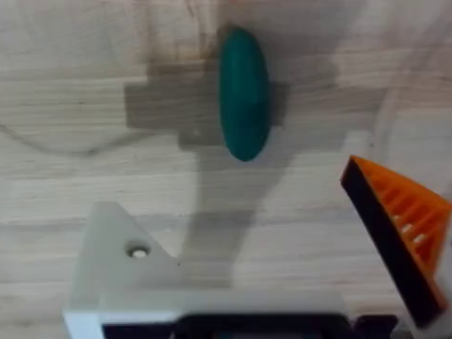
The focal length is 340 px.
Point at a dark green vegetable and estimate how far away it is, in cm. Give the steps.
Location: (244, 91)
Edges: (242, 28), (247, 161)
Size in pixels = √((247 - 242)² + (161 - 28)²) = 133 px
Real size ≈ 8.6 cm
Depth = focal length × real size / size in pixels = 340 × 8.6 / 133 = 22.0 cm
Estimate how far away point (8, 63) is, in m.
0.23
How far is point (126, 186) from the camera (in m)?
0.28
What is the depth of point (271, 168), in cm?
27.4
